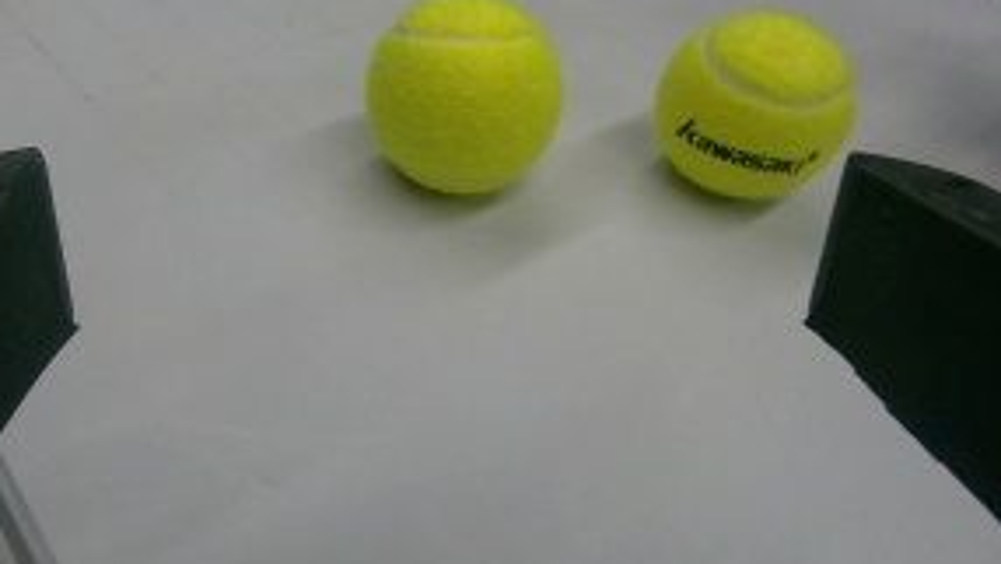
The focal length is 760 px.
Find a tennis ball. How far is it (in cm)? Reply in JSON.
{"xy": [463, 68], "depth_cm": 22.6}
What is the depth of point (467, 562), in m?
0.165
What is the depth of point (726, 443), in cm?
19.8
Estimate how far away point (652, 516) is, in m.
0.179
